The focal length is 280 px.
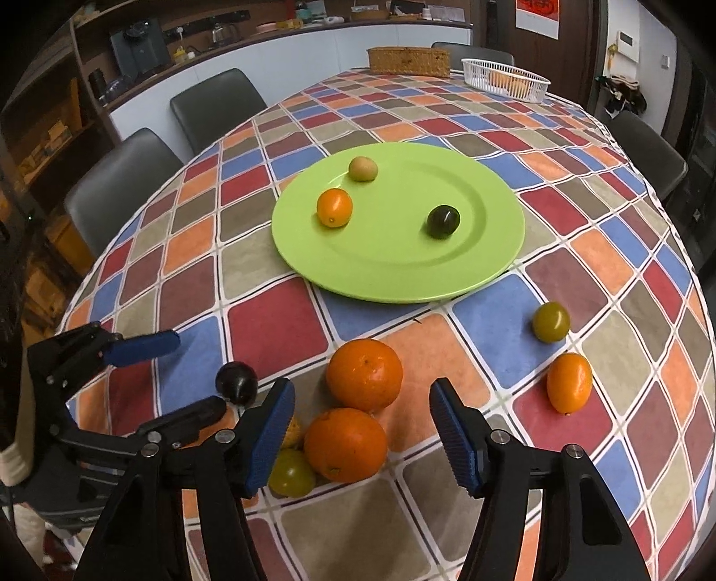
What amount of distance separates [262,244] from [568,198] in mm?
346

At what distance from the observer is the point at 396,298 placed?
0.548 ft

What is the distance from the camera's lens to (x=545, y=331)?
0.150 meters

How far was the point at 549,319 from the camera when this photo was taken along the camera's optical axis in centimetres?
14.8

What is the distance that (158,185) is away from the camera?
592 millimetres

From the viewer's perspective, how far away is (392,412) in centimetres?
15.1

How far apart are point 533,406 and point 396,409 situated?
0.088m

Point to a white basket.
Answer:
(506, 78)

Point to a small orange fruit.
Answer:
(569, 382)

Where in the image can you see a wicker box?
(410,61)

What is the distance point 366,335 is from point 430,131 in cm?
34.0

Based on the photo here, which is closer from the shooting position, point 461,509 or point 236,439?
point 236,439

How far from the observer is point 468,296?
18.7 cm

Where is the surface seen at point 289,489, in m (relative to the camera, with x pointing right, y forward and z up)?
(-0.036, 0.112, -0.090)

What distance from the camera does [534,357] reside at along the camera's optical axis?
15.7 cm

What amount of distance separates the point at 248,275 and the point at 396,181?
171 millimetres

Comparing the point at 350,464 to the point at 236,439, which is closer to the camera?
the point at 236,439

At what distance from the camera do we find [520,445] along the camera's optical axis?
0.070 m

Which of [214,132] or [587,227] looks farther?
[214,132]

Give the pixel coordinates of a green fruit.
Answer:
[551,322]

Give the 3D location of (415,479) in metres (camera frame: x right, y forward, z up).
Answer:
(0.029, 0.129, -0.094)
